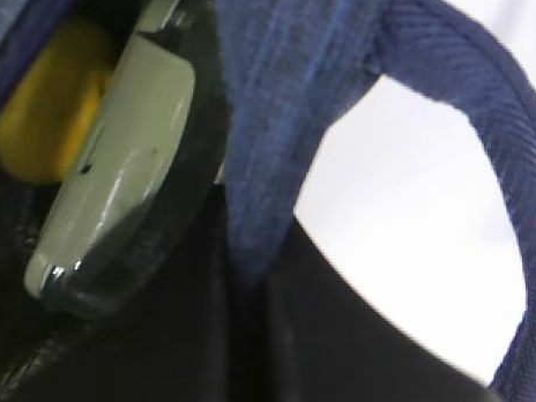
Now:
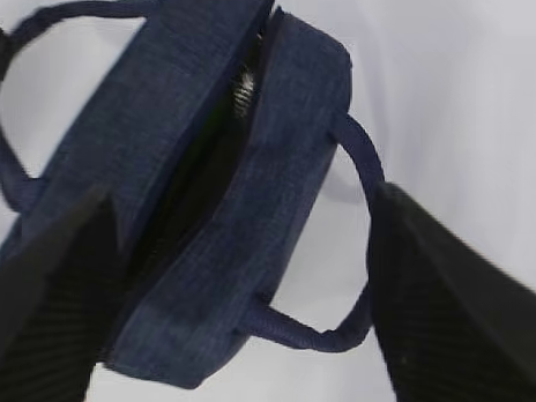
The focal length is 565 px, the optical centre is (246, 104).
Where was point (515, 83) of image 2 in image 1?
out of view
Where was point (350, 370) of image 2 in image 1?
out of view
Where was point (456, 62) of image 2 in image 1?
out of view
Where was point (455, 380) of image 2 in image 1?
on the gripper
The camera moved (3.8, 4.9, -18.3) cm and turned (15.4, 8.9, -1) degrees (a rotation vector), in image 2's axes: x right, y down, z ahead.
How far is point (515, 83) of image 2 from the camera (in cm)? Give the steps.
In image 1: out of view, so can't triangulate
Estimated depth ≈ 50.2 cm
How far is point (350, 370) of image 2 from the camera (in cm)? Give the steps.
In image 1: out of view, so can't triangulate
Estimated depth ≈ 43.3 cm
